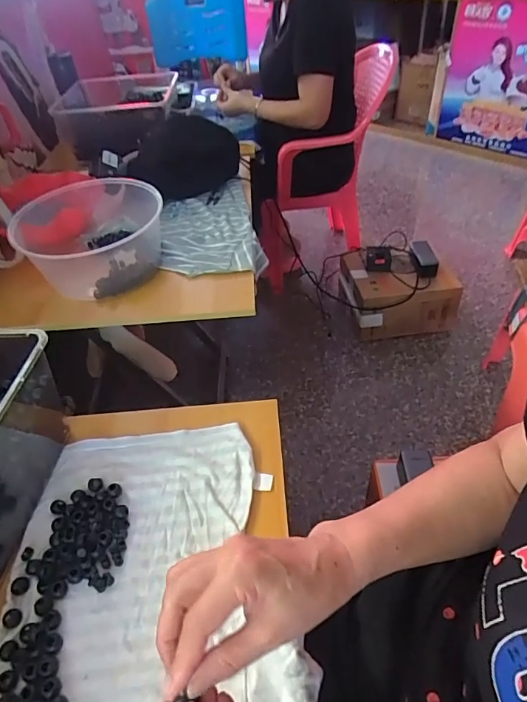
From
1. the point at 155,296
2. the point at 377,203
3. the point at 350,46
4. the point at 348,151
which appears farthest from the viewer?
the point at 377,203

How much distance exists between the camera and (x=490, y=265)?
1.64m

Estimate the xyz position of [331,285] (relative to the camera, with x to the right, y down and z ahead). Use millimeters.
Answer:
(238, -233, 1562)

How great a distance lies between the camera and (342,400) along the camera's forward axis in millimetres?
1206

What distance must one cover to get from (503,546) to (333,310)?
1.17 m

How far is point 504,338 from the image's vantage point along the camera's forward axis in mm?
1220

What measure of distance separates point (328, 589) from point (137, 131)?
1248 millimetres

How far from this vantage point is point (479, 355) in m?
1.29

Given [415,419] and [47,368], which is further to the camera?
[415,419]

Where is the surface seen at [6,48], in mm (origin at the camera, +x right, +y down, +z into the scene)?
(-649, -765, 1120)

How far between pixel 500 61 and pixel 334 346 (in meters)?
1.83

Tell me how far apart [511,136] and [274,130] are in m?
1.63

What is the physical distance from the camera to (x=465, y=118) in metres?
2.33

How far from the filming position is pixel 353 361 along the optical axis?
1.31 metres

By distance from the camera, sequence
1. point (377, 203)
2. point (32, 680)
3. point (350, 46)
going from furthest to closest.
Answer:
point (377, 203) → point (350, 46) → point (32, 680)

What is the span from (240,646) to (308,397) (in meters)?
0.96

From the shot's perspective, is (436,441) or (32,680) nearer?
(32,680)

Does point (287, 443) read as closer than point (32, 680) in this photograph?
No

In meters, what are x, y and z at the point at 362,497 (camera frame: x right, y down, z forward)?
(0.223, 0.331, 1.002)

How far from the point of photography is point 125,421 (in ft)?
1.91

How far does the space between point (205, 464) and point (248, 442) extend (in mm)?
55

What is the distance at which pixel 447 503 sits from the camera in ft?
1.18

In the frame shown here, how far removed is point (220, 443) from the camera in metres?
0.53
